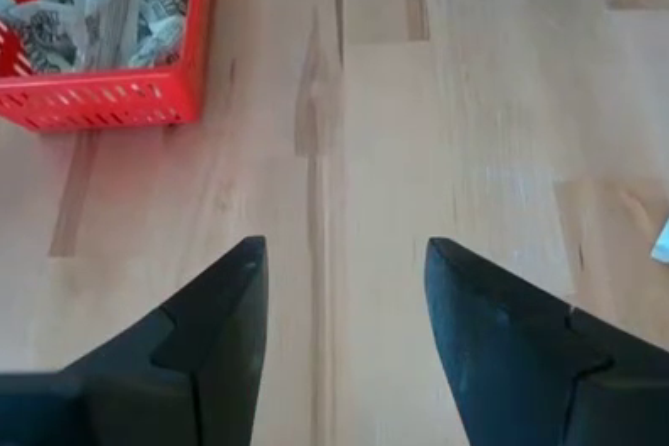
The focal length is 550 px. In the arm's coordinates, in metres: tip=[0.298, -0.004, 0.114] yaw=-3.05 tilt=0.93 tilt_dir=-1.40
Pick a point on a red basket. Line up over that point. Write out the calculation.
Red basket: pixel (115, 98)
Spot straight below the gripper: (357, 379)
Error right in the picture ≈ -0.094 m
Error up in the picture ≈ 0.105 m
Picture right, in the arm's axes = (cos(yaw), sin(yaw)) = (cos(-3.05), sin(-3.05)) = (-0.996, -0.091)
Picture up, in the arm's axes = (-sin(yaw), cos(yaw)) = (0.091, -0.996)
Move = error right × picture right + error up × picture up = -0.094 × (-0.996, -0.091) + 0.105 × (0.091, -0.996) = (0.103, -0.096) m
Goal = tip + move = (0.298, -0.004) + (0.103, -0.096) = (0.401, -0.100) m
Length of the move = √(0.103² + (-0.096)²) = 0.141 m
Already lined up (within 0.02 m)? 0.141 ≥ 0.02, so no
